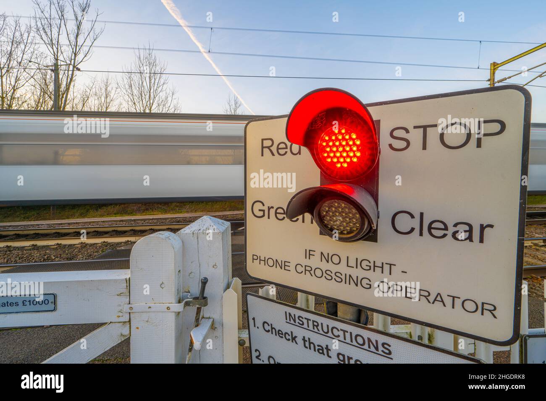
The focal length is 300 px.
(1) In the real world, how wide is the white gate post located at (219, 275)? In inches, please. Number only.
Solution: 5.7
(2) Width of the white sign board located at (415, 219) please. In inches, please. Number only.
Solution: 26.7
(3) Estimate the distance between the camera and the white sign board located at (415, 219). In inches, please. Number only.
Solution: 28.9
